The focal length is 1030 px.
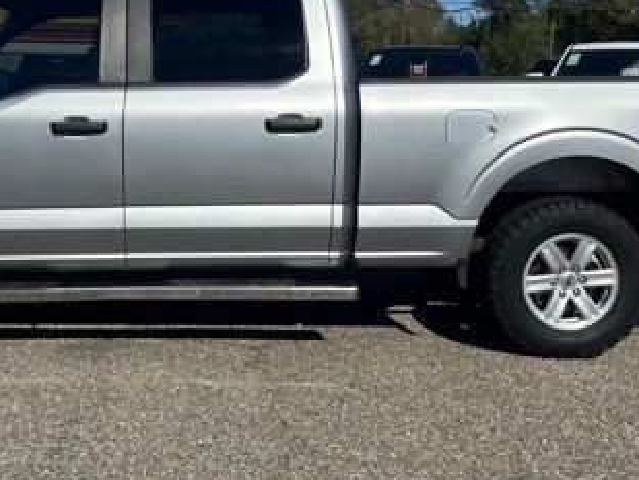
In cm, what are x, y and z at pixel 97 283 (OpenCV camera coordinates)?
(-113, 22, 522)

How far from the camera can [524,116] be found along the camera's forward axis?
5.39m

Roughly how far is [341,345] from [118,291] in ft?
4.22

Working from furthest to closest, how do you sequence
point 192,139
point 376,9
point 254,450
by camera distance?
point 376,9 > point 192,139 > point 254,450

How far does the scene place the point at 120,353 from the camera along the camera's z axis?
5341 millimetres

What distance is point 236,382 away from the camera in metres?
4.99

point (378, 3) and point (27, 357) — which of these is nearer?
point (27, 357)

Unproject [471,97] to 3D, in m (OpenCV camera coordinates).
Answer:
(0.76, -0.73, 5.34)

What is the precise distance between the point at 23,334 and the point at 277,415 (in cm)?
175

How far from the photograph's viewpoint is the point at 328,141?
5193 millimetres

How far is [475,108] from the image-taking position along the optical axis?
534 cm

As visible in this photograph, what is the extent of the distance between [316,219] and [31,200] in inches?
56.7

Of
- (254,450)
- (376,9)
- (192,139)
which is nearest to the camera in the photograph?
(254,450)

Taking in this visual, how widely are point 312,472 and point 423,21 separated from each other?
77189 millimetres

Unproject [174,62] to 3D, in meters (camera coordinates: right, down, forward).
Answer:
(-0.74, -0.90, 5.20)

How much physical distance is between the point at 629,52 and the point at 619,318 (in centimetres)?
915

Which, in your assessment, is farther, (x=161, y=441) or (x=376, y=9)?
(x=376, y=9)

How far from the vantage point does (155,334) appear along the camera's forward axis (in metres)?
5.70

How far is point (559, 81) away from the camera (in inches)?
217

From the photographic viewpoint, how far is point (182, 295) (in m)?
5.21

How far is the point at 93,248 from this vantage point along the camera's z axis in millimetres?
5164

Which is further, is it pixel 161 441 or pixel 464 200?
pixel 464 200

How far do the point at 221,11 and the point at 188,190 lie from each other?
965mm
